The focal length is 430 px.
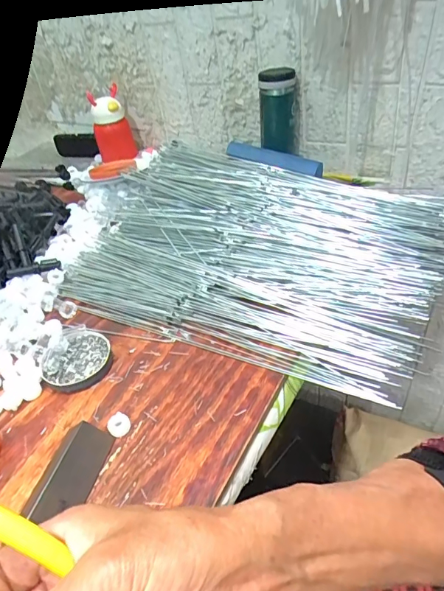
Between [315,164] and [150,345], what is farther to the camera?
[315,164]

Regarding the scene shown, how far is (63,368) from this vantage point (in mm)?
498

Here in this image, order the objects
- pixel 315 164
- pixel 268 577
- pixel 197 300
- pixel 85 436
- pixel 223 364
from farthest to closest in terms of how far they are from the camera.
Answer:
pixel 315 164
pixel 197 300
pixel 223 364
pixel 85 436
pixel 268 577

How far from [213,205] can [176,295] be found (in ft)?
0.544

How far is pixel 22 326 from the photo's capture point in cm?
55.8

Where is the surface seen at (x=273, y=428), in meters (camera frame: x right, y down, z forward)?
(0.055, 0.142, 0.457)

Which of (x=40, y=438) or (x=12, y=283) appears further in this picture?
(x=12, y=283)

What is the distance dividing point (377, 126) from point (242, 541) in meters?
0.722

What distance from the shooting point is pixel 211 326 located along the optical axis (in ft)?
1.739

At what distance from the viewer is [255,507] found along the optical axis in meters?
0.213

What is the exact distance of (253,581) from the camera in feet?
0.645

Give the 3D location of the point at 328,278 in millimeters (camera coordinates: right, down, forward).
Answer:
(136, -22, 548)

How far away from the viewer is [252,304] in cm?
54.1

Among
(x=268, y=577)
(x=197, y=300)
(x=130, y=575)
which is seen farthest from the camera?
(x=197, y=300)

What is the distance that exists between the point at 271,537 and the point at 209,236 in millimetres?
455

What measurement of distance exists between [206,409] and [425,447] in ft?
0.722

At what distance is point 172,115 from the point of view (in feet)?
2.898

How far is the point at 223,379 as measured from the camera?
480mm

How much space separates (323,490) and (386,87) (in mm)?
644

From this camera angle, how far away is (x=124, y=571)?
173 millimetres

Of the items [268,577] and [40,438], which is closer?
[268,577]

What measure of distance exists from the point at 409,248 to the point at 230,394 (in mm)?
313

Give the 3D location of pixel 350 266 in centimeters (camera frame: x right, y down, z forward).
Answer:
(16.6, -3.8, 55.3)
